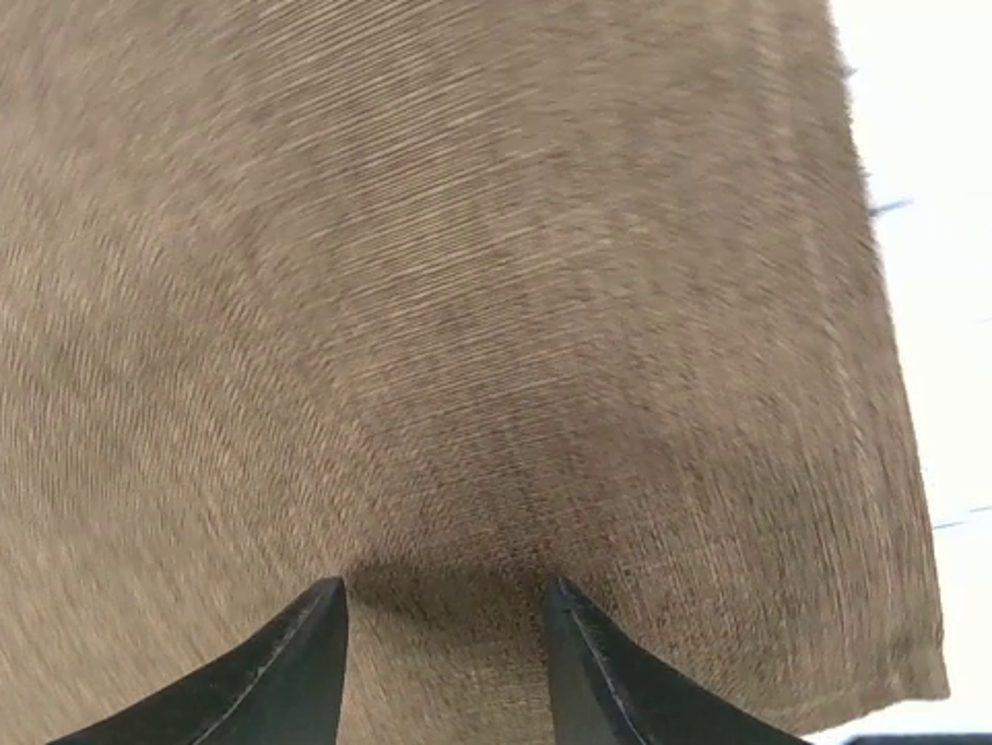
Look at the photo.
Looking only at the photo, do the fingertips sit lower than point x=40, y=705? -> No
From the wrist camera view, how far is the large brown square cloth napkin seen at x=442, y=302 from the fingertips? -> Roughly 5.3 centimeters
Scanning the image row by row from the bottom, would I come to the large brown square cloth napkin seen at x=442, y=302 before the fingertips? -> No
